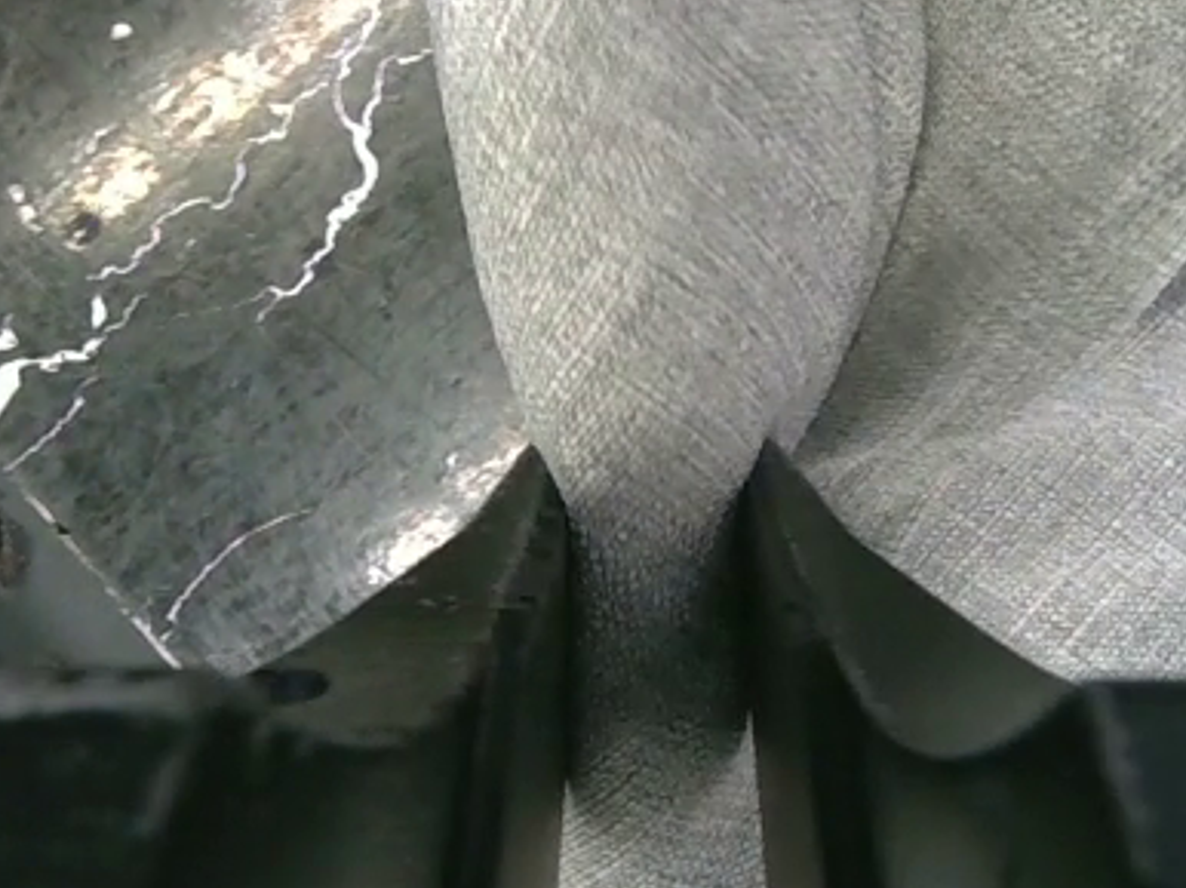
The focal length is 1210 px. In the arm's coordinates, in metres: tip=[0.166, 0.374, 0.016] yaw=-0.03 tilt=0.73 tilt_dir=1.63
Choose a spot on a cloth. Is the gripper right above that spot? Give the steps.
Cloth: pixel (1132, 164)
Spot straight below the gripper: (661, 471)
Error right in the picture ≈ 0.055 m
Error up in the picture ≈ 0.038 m
Picture right, in the arm's axes = (cos(yaw), sin(yaw)) = (cos(-0.03), sin(-0.03)) = (1.000, -0.030)
Picture up, in the arm's axes = (-sin(yaw), cos(yaw)) = (0.030, 1.000)
Move = error right × picture right + error up × picture up = 0.055 × (1.000, -0.030) + 0.038 × (0.030, 1.000) = (0.056, 0.036) m
Goal = tip + move = (0.166, 0.374) + (0.056, 0.036) = (0.222, 0.410) m
Length of the move = √(0.056² + 0.036²) = 0.067 m
Lined up (within 0.02 m)? 0.067 ≥ 0.02, so no
